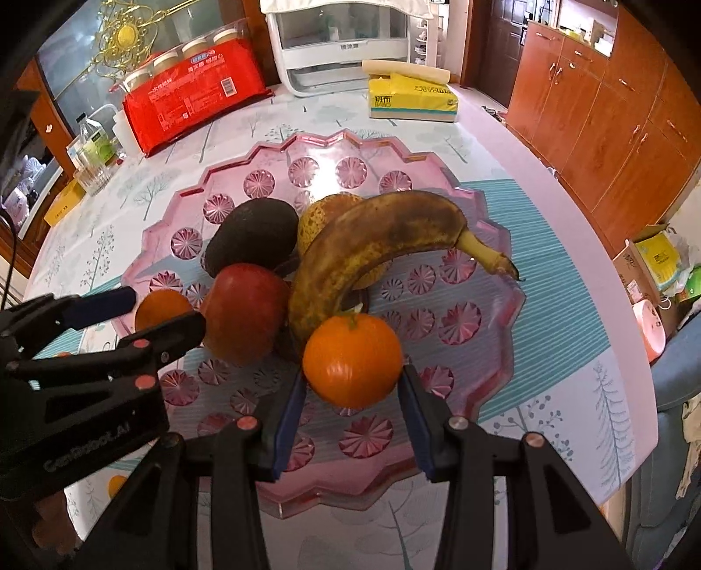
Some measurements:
- Could you estimate how far pixel (x=530, y=365) is from the camera (centimetres)?
- 17.4 centimeters
- For this image, determine the depth of pixel (x=154, y=393). In centimetres, please.
- 6.1 centimeters
- Okay, pixel (x=515, y=214) versus pixel (x=398, y=411): which one's closer to the camera?
- pixel (x=398, y=411)
- Would pixel (x=302, y=201) be farther from the viewpoint than pixel (x=162, y=302)?
- yes
- how far away is pixel (x=314, y=244) from the camera in this shot
In centimetres, please.
- 13.8 centimeters
- How far is pixel (x=398, y=411) away from pixel (x=302, y=201) (centimetres)?
- 18.9 centimeters
- Next, the distance between pixel (x=314, y=244) and pixel (x=515, y=214). In centimetres, please.
- 23.3 centimeters
